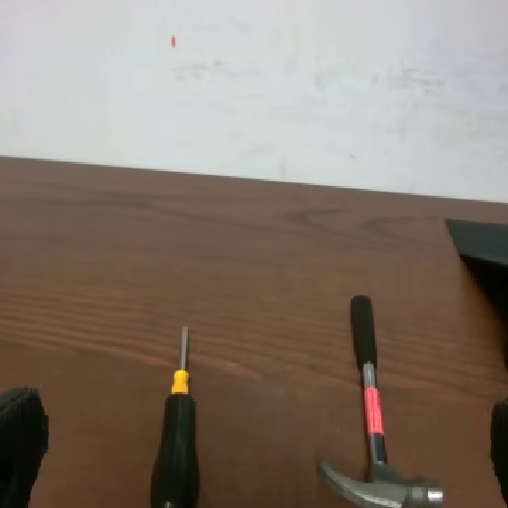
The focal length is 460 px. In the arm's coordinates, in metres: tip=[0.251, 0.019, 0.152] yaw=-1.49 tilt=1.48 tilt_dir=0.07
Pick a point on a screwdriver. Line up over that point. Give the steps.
Screwdriver: pixel (175, 474)
Where the gripper would land: below the picture
Offset right in the picture: about -0.042 m
Offset up in the picture: about 0.082 m
Picture right, in the arm's axes = (cos(yaw), sin(yaw)) = (cos(-1.49), sin(-1.49)) = (0.081, -0.997)
Picture up, in the arm's axes = (-sin(yaw), cos(yaw)) = (0.997, 0.081)
Move = offset right * picture right + offset up * picture up = -0.042 * (0.081, -0.997) + 0.082 * (0.997, 0.081) = (0.078, 0.049) m
Goal = tip + move = (0.251, 0.019) + (0.078, 0.049) = (0.329, 0.068) m
Length of the move = sqrt(0.078^2 + 0.049^2) = 0.092 m
Already lined up (within 0.02 m)? 0.092 >= 0.02, so no
